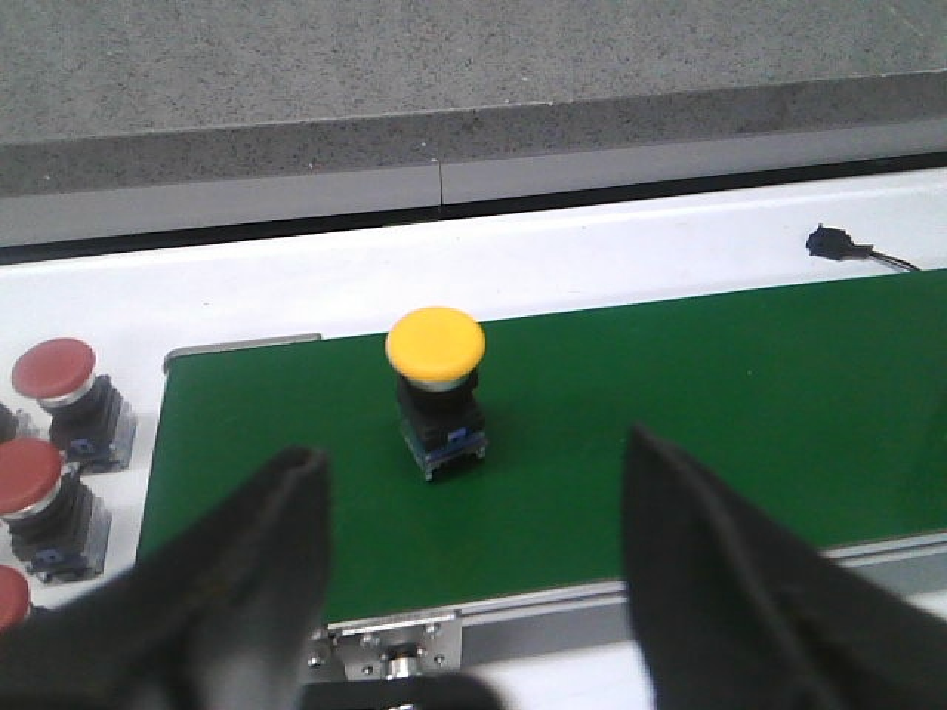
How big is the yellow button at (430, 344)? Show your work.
Real span ≈ 3.7 cm
Endpoints: (386, 344), (484, 344)
Span in pixels = 484 - 386 = 98 px
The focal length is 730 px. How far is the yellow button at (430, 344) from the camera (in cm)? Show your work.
Distance from the camera = focal length * real span / span in pixels = 730 * 3.7 / 98 = 27.6 cm
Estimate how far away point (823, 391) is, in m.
0.359
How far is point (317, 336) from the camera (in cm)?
38.2
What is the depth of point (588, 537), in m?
0.306
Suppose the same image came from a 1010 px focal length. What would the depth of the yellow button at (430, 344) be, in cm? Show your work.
Distance from the camera = focal length * real span / span in pixels = 1010 * 3.7 / 98 = 38.1 cm
